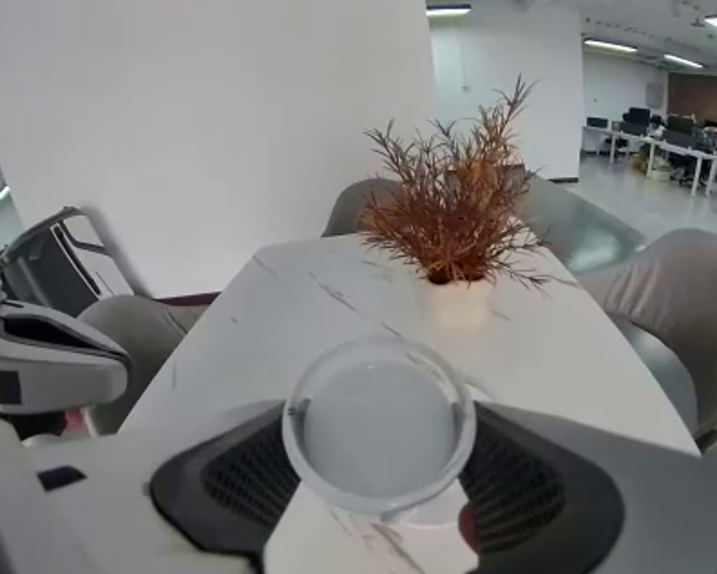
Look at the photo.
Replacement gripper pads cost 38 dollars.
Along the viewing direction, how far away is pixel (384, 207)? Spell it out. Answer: One foot.
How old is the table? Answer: Can't tell from the photo.
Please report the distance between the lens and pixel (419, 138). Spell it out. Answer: Four feet.
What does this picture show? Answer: A gripper holds a round, open container over a table with a potted plant on it, with chairs around it and an office area behind.
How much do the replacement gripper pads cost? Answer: 38 dollars
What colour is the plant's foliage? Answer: The foliage is reddish brown.
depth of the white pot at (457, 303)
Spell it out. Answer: One foot.
